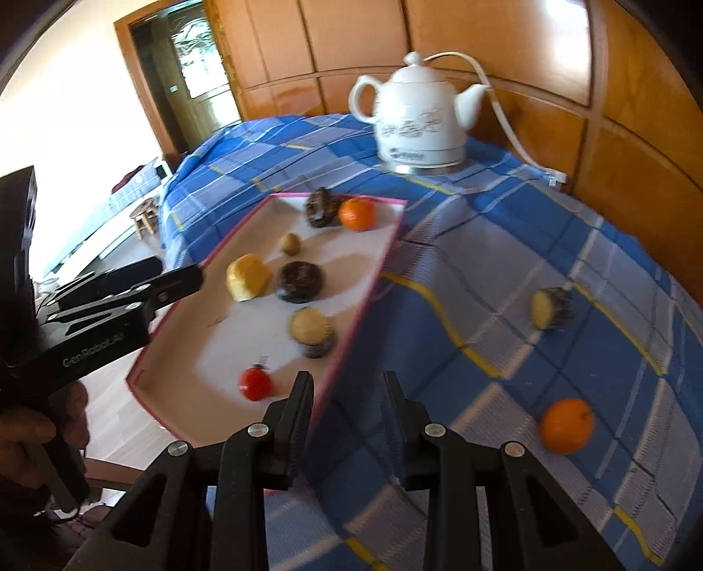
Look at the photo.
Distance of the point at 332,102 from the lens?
671 mm
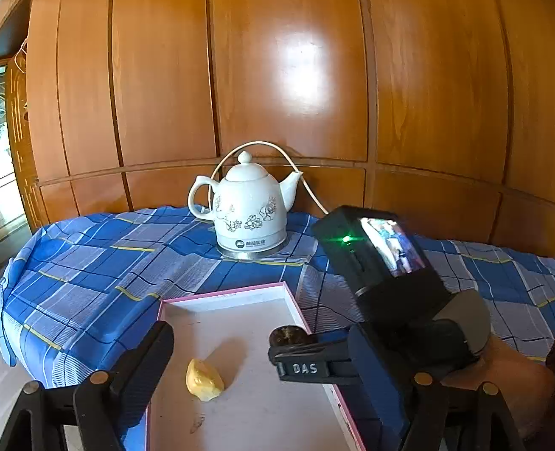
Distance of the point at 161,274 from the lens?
450 mm
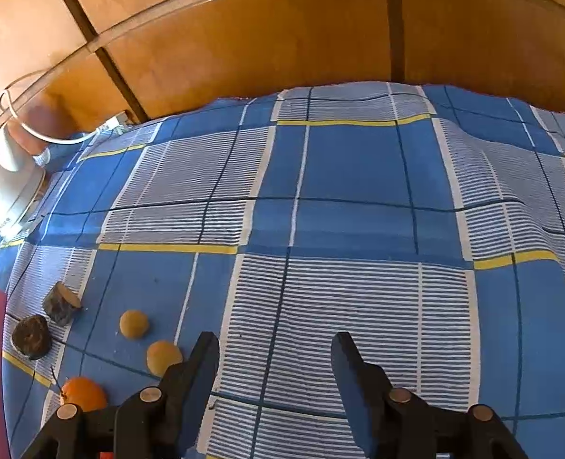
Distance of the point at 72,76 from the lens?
338 mm
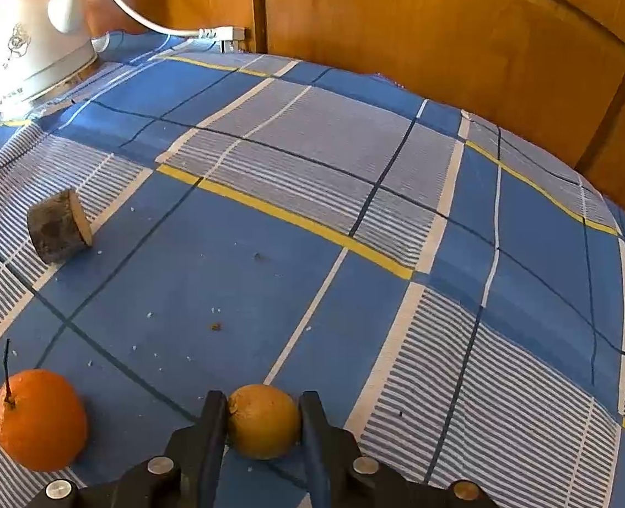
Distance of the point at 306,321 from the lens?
146 mm
